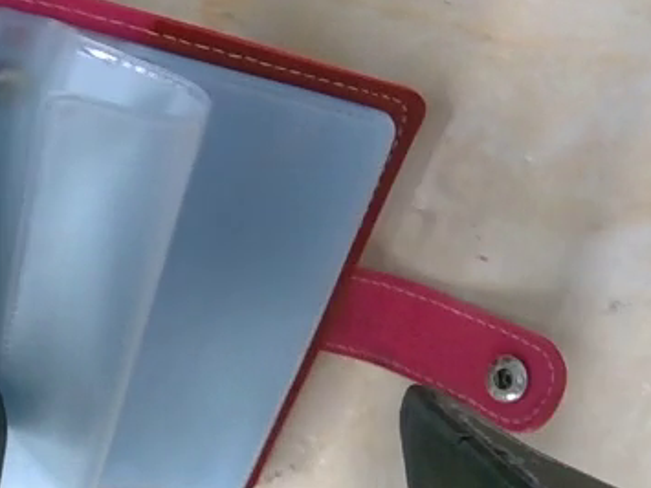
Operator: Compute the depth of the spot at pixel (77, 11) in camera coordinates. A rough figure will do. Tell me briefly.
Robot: Depth: 5 inches.
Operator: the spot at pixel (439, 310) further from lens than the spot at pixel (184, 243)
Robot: yes
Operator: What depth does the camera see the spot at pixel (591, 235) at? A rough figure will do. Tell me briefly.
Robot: I'd say 7 inches.
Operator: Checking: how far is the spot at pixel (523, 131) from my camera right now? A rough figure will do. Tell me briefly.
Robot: About 7 inches.
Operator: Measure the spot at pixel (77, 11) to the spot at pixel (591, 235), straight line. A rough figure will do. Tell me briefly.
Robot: Roughly 4 inches.
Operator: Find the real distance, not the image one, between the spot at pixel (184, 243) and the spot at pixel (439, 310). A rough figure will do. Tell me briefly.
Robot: Around 3 inches.
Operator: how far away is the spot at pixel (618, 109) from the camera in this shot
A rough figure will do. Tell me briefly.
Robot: I'd estimate 7 inches.
